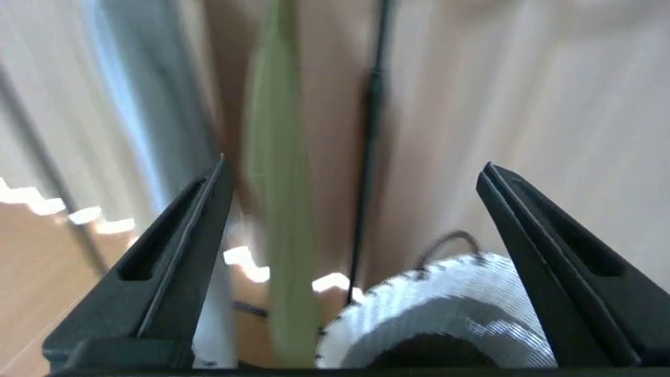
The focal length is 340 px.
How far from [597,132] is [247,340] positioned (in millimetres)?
949

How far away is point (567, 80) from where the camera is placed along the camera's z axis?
1.863ft

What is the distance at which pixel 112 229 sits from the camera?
46.96 inches

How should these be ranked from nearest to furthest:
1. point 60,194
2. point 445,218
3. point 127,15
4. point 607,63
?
point 127,15
point 607,63
point 445,218
point 60,194

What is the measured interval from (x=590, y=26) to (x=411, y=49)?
267mm

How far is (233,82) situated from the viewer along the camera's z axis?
0.658 m

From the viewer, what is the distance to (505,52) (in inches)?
22.24

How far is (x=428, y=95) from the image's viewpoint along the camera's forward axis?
0.629 m

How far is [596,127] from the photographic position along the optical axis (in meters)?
0.602

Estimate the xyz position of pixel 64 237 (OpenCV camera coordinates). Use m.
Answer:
(-0.931, 0.169, 1.167)

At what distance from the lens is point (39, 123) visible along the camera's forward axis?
0.876 m

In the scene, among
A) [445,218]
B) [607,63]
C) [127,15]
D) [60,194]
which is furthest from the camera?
[60,194]

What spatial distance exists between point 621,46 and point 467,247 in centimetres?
41.7

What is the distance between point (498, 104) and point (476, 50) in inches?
4.32

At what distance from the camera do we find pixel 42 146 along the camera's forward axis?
93.3 centimetres

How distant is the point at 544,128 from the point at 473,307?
1.235 ft

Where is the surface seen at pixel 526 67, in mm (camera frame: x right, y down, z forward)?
(325, -204, 571)

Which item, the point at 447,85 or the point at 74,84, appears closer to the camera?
the point at 447,85

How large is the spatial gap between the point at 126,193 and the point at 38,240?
15.46 inches

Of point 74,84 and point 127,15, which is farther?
point 74,84

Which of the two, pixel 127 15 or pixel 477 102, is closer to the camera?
pixel 127 15

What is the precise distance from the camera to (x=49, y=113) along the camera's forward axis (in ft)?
2.861

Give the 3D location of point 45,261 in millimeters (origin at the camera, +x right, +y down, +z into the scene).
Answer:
(-943, 239, 1104)
